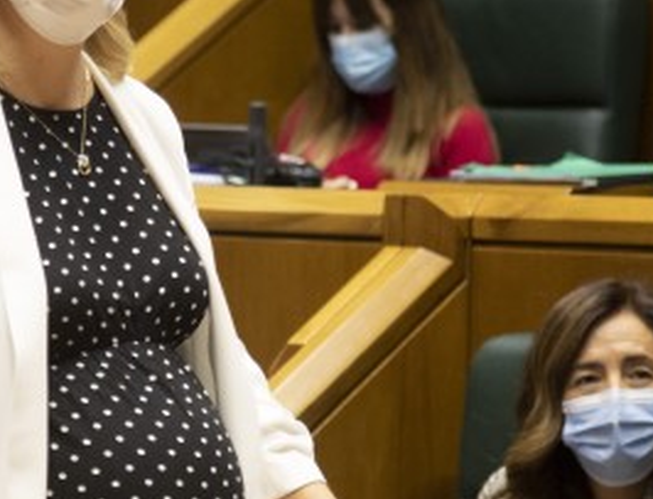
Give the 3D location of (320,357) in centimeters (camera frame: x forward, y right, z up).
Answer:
(480, -1, -9)

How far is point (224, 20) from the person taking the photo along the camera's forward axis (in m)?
6.84

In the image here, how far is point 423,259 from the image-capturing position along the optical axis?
4.96m

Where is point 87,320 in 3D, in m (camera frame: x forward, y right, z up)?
(2.95, -0.12, -0.04)

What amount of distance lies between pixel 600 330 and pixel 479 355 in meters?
0.30

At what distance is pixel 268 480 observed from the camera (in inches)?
126

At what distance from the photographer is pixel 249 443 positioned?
10.2 feet

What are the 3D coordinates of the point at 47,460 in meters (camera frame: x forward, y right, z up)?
(2.89, -0.14, -0.11)

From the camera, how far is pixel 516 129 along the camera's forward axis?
6.85 m

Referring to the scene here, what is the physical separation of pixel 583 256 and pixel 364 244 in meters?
0.28

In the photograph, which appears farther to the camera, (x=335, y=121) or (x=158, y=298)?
(x=335, y=121)

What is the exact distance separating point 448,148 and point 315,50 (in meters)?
0.58

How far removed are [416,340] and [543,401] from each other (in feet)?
1.34

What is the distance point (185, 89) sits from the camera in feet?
22.3

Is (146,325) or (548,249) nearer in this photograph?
(146,325)

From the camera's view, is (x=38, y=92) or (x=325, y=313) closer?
(x=38, y=92)

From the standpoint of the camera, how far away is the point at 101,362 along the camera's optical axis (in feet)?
9.77

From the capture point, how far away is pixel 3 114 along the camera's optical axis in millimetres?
3017

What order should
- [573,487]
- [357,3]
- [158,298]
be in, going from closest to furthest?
[158,298] < [573,487] < [357,3]

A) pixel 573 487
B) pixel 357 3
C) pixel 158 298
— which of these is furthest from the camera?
pixel 357 3

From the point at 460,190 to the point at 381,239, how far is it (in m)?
0.14

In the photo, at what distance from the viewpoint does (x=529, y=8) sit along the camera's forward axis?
6760 mm

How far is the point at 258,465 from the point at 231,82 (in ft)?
12.6
